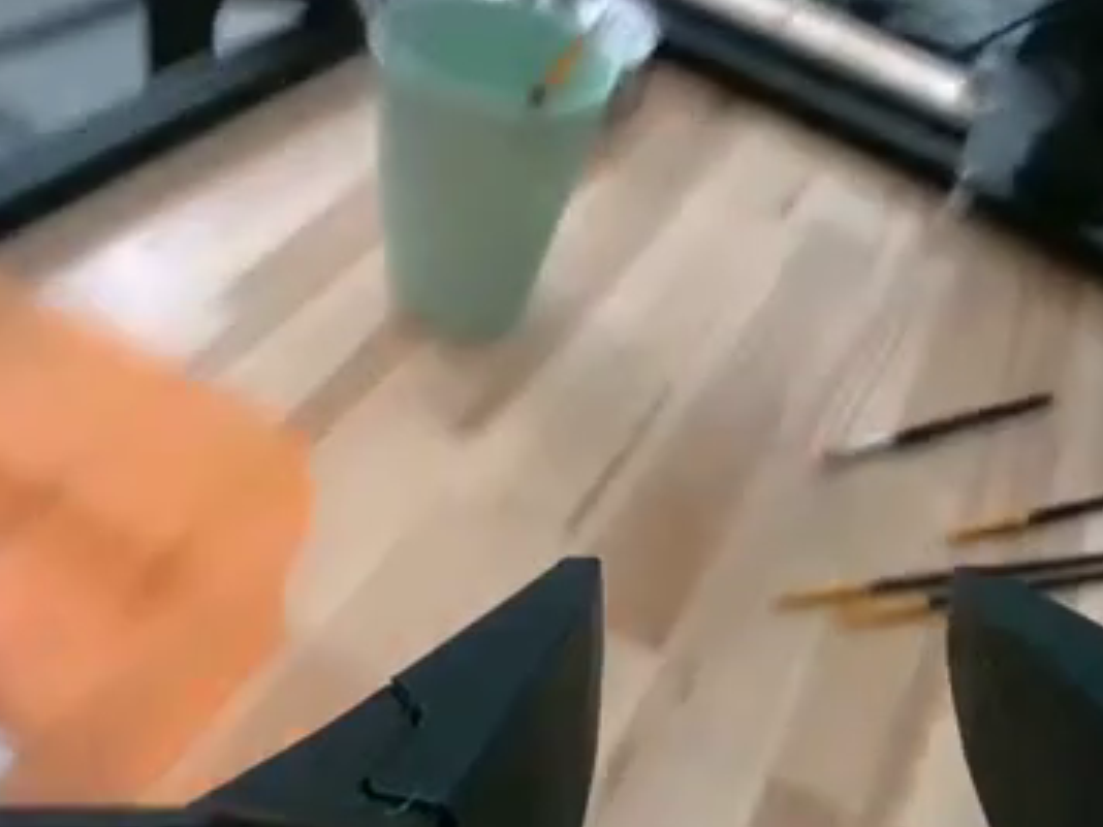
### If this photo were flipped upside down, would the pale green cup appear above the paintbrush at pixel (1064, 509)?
no

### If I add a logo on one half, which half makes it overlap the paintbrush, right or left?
right

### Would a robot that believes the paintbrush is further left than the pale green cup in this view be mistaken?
yes

